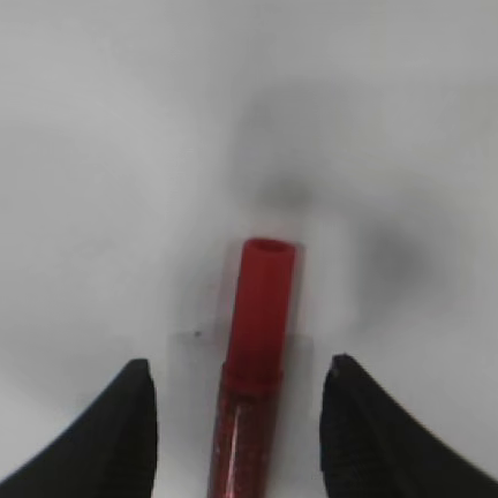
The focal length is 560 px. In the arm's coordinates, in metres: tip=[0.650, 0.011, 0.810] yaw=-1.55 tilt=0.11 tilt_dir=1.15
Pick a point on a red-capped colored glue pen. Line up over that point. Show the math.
Red-capped colored glue pen: at (253, 369)
Going straight down, the gripper lands at: (236, 366)
Gap right in the picture ≈ 0.004 m
Gap up in the picture ≈ -0.001 m
Picture right, in the arm's axes = (cos(yaw), sin(yaw)) = (cos(-1.55), sin(-1.55)) = (0.021, -1.000)
Picture up, in the arm's axes = (-sin(yaw), cos(yaw)) = (1.000, 0.021)
Move = gap right × picture right + gap up × picture up = 0.004 × (0.021, -1.000) + (-0.001) × (1.000, 0.021) = (-0.001, -0.004) m
Goal = tip + move = (0.650, 0.011) + (-0.001, -0.004) = (0.649, 0.007) m
Distance to move = √((-0.001)² + (-0.004)²) = 0.004 m
Lined up to begin with (within 0.02 m)? 0.004 < 0.02, so yes
